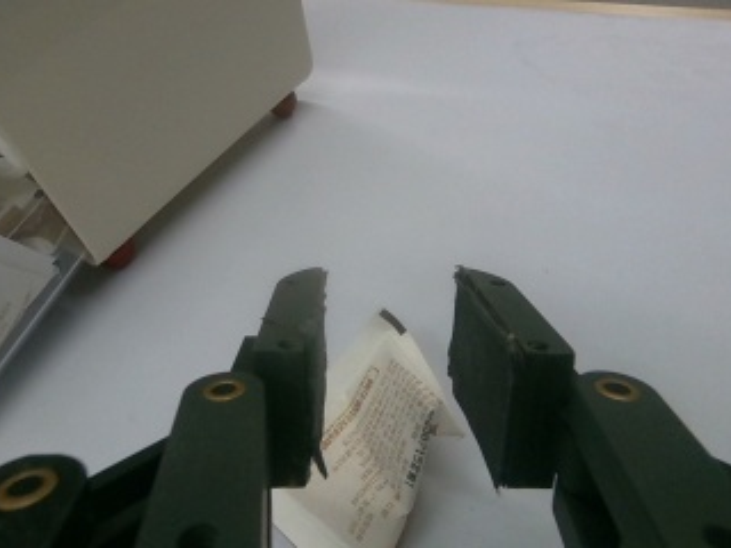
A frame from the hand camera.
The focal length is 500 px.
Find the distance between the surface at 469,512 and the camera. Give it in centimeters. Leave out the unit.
13.4
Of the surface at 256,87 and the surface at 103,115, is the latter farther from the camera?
No.
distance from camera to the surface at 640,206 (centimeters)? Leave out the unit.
20.1
